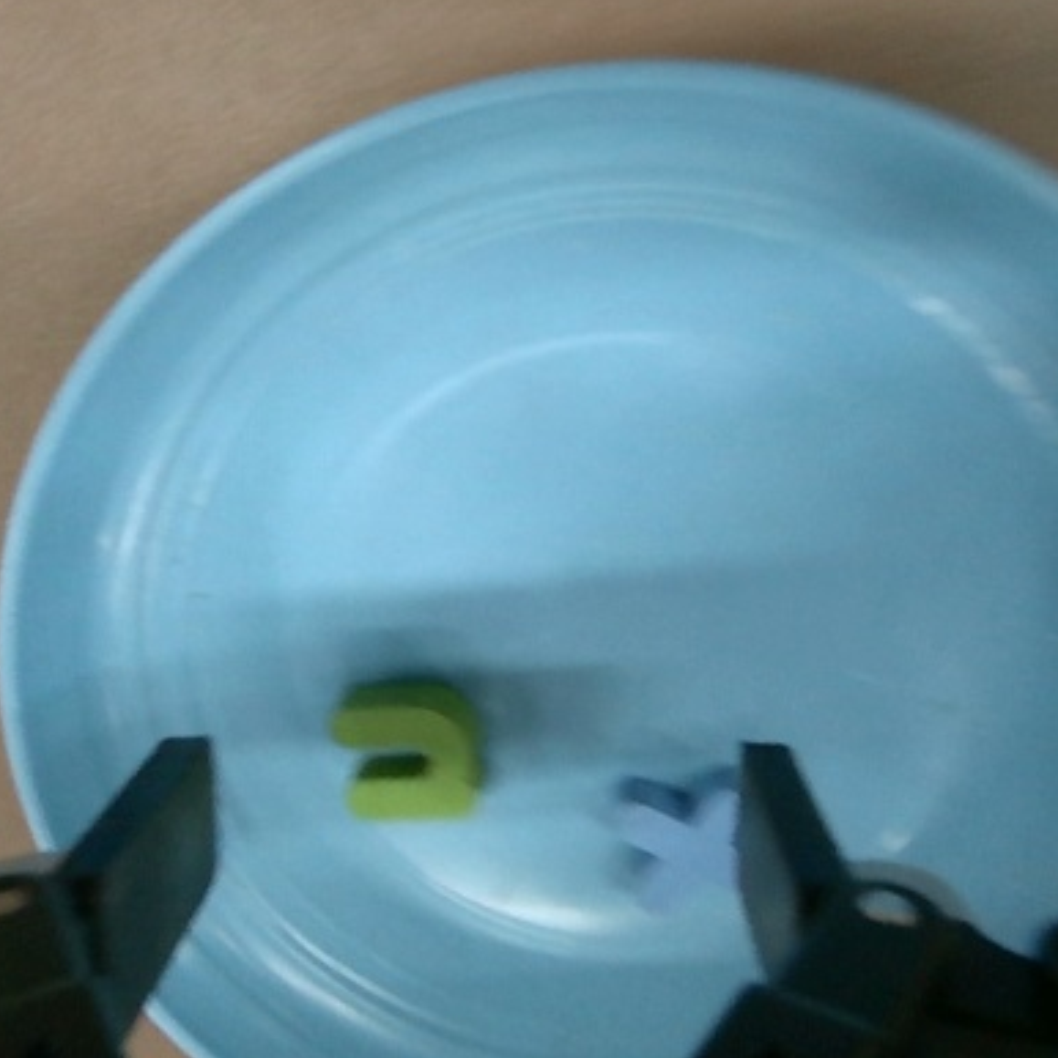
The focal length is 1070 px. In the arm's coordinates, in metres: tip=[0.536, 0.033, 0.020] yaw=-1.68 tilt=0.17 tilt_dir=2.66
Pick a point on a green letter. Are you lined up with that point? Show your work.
Green letter: at (412, 746)
Going straight down, the gripper lands at: (487, 747)
Error right in the picture ≈ -0.012 m
Error up in the picture ≈ 0.002 m
Picture right, in the arm's axes = (cos(yaw), sin(yaw)) = (cos(-1.68), sin(-1.68)) = (-0.109, -0.994)
Picture up, in the arm's axes = (-sin(yaw), cos(yaw)) = (0.994, -0.109)
Move = error right × picture right + error up × picture up = -0.012 × (-0.109, -0.994) + 0.002 × (0.994, -0.109) = (0.003, 0.012) m
Target = tip + move = (0.536, 0.033) + (0.003, 0.012) = (0.539, 0.045) m
Distance to move = √(0.003² + 0.012²) = 0.012 m
Lined up (within 0.02 m)? 0.012 < 0.02, so yes
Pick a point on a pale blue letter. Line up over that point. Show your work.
Pale blue letter: at (672, 834)
Going straight down, the gripper lands at: (487, 747)
Error right in the picture ≈ 0.032 m
Error up in the picture ≈ -0.016 m
Picture right, in the arm's axes = (cos(yaw), sin(yaw)) = (cos(-1.68), sin(-1.68)) = (-0.109, -0.994)
Picture up, in the arm's axes = (-sin(yaw), cos(yaw)) = (0.994, -0.109)
Move = error right × picture right + error up × picture up = 0.032 × (-0.109, -0.994) + (-0.016) × (0.994, -0.109) = (-0.019, -0.030) m
Target = tip + move = (0.536, 0.033) + (-0.019, -0.030) = (0.517, 0.003) m
Distance to move = √((-0.019)² + (-0.030)²) = 0.036 m
Lined up already (within 0.02 m)? 0.036 ≥ 0.02, so no
